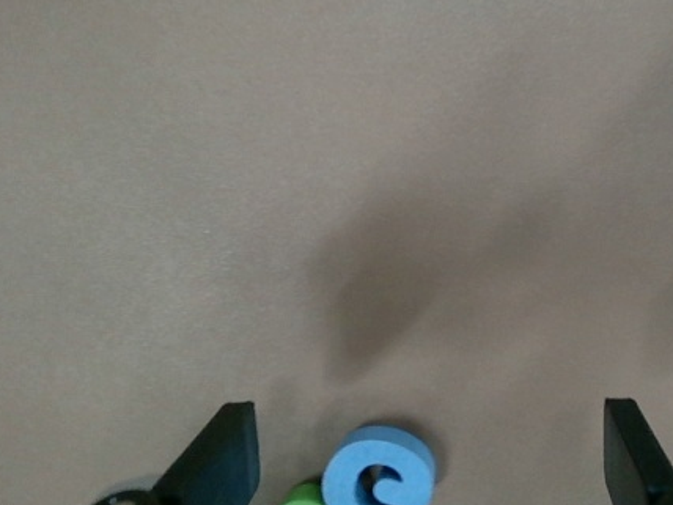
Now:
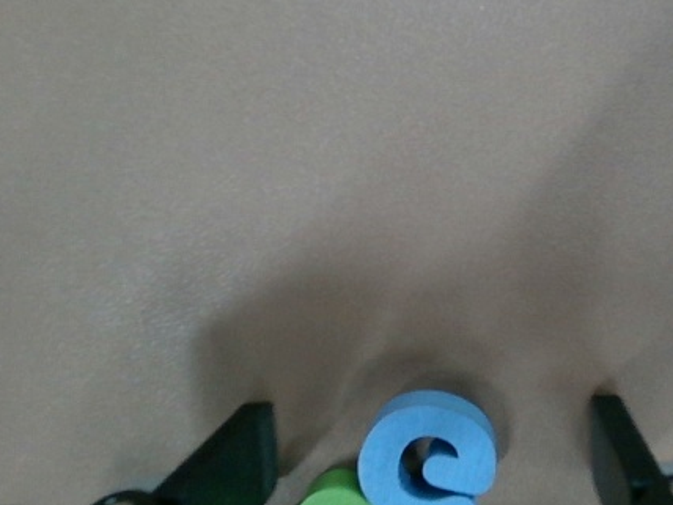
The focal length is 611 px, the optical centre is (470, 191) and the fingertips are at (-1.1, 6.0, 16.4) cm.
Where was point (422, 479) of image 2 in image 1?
[373, 497]
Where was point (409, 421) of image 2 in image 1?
[364, 451]
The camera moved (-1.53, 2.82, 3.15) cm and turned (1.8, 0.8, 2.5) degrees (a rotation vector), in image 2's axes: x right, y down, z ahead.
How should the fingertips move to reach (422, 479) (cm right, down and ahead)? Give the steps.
Same point in image 1: (373, 497)
Lens distortion: small
With the camera's turn undone = (373, 497) rotated by (-1.8, -0.8, -2.5) degrees = (377, 526)
Shift in y = 526 - 479 = 47 px
Pixels from centre = 526 - 191 = 335 px
Depth = (focal length * move down - pixels from centre * move ahead) / shift = (611 * 2.82 - 335 * 3.15) / 47 = (1723.02 - 1055.25) / 47 = 667.77 / 47 = 14.2 cm
Right of the camera = (x - centre x) * depth / focal length = (422 - 470) * 14.2 / 611 = -1.1 cm
Down from the camera = (y - centre y) * depth / focal length = (479 - 191) * 14.2 / 611 = 6.7 cm
Offset = (right, down, depth) - fingertips = (-1.1, 6.7, 14.2) - (-1.1, 6.0, 16.4) = (0.0, 0.7, -2.2) cm
Between the fingers? yes
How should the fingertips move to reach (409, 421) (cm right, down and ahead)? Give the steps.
Same point in image 1: (364, 451)
Lens distortion: small
With the camera's turn undone = (364, 451) rotated by (-1.8, -0.8, -2.5) degrees = (366, 479)
Shift in y = 479 - 421 = 58 px
Pixels from centre = 479 - 191 = 288 px
Depth = (focal length * move down - pixels from centre * move ahead) / shift = (611 * 2.82 - 288 * 3.15) / 58 = (1723.02 - 907.2) / 58 = 815.82 / 58 = 14.1 cm
Right of the camera = (x - centre x) * depth / focal length = (409 - 470) * 14.1 / 611 = -1.4 cm
Down from the camera = (y - centre y) * depth / focal length = (421 - 191) * 14.1 / 611 = 5.3 cm
Offset = (right, down, depth) - fingertips = (-1.4, 5.3, 14.1) - (-1.1, 6.0, 16.4) = (-0.3, -0.7, -2.3) cm
Between the fingers? yes
